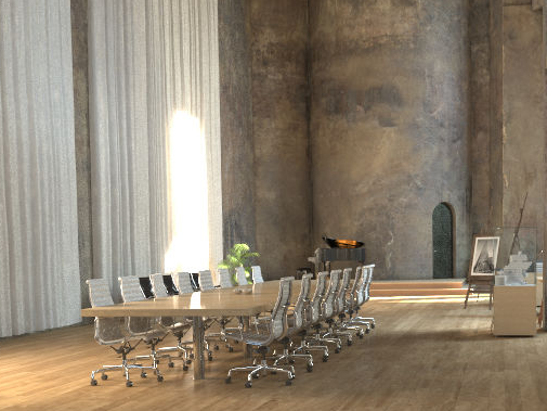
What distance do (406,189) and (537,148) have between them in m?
7.44

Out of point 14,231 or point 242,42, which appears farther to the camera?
point 242,42

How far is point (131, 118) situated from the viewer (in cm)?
1917

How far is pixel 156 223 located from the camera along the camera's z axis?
20.3m

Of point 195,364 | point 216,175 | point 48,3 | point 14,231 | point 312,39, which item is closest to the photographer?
point 195,364

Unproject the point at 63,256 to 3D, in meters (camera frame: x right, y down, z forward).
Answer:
(-3.48, 0.87, 16.14)

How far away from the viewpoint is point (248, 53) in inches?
1139

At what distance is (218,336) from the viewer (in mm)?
12834

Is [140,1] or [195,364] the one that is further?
[140,1]

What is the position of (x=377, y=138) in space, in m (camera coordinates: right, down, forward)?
(3.05, -1.94, 28.05)

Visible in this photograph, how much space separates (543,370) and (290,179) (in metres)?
20.4

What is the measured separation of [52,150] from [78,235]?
6.06 feet

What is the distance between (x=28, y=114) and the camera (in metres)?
15.2

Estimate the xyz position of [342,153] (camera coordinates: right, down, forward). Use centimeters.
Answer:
(207, -152, 2857)

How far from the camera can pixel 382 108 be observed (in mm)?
28041

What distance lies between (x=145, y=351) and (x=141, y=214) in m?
7.57

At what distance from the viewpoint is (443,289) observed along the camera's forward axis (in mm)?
25138

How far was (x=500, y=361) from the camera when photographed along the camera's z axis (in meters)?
10.3

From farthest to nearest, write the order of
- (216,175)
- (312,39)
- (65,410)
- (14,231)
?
(312,39) → (216,175) → (14,231) → (65,410)

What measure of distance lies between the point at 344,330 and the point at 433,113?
48.1 feet

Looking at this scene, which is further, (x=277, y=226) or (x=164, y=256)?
(x=277, y=226)

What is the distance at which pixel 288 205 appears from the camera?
29512 millimetres

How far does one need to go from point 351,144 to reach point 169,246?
9006mm
